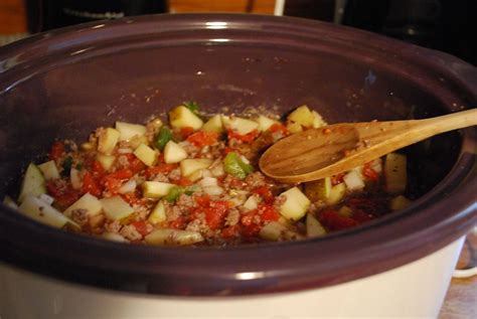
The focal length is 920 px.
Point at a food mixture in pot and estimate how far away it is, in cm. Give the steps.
Pixel: (200, 183)
Edge pixels: (22, 183), (406, 186)
Size in the image = sqrt((406 - 22)^2 + (186 - 183)^2) = 384 px
Real size: about 24.5 cm
Distance = focal length * real size / size in the image = 920 * 24.5 / 384 = 58.7 cm
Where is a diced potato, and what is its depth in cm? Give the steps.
Pixel: (173, 236)
Edge pixels: (144, 237), (202, 236)
Size in the image = sqrt((202 - 144)^2 + (237 - 236)^2) = 58 px
Real size: about 3.4 cm
Distance = focal length * real size / size in the image = 920 * 3.4 / 58 = 53.9 cm
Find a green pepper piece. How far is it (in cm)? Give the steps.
Pixel: (236, 166)
Edge pixels: (224, 158), (248, 173)
Size in the image = sqrt((248 - 224)^2 + (173 - 158)^2) = 28 px
Real size: about 1.8 cm
Distance = focal length * real size / size in the image = 920 * 1.8 / 28 = 59.1 cm
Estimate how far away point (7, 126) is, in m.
0.54
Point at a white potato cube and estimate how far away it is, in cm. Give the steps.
Pixel: (294, 204)
Edge pixels: (291, 220), (297, 187)
Size in the image = sqrt((297 - 291)^2 + (220 - 187)^2) = 34 px
Real size: about 2.1 cm
Distance = focal length * real size / size in the image = 920 * 2.1 / 34 = 56.8 cm
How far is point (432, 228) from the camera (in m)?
0.43
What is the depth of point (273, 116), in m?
0.65
